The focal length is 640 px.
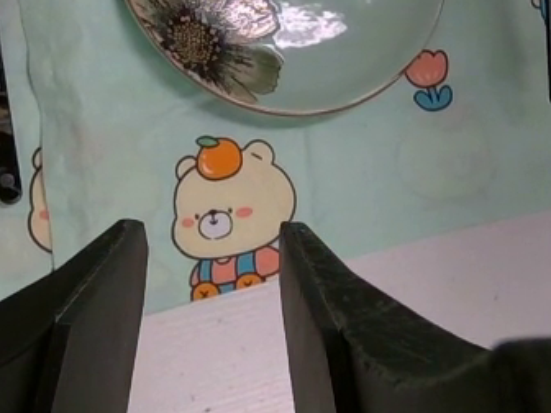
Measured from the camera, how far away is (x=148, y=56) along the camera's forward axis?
333 millimetres

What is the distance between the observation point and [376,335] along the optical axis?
0.271ft

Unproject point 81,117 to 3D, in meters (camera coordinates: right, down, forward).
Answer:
(-0.100, -0.046, 0.322)

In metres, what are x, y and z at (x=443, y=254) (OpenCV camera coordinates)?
(0.103, 0.029, 0.406)

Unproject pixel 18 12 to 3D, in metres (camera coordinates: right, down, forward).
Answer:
(-0.129, -0.097, 0.308)

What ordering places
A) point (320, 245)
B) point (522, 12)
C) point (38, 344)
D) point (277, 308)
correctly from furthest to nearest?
point (522, 12) > point (277, 308) > point (320, 245) > point (38, 344)

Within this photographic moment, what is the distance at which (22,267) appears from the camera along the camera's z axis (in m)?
0.315

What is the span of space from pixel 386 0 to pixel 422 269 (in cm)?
16.4

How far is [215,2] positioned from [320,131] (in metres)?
0.095

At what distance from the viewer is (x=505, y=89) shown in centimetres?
41.9

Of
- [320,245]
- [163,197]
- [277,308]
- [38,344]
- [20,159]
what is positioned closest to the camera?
[38,344]

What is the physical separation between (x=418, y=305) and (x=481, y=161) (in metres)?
0.100

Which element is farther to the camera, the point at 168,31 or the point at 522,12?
the point at 522,12

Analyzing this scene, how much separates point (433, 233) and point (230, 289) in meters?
0.134

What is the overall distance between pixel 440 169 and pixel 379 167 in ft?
0.140

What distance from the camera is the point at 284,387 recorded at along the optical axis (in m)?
0.370

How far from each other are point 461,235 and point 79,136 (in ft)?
0.786

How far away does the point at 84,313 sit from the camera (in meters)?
0.091

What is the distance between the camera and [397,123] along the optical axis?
1.282 ft

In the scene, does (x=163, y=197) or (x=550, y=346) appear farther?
(x=163, y=197)

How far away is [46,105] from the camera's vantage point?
0.316 m

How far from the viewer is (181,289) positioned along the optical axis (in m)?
0.346
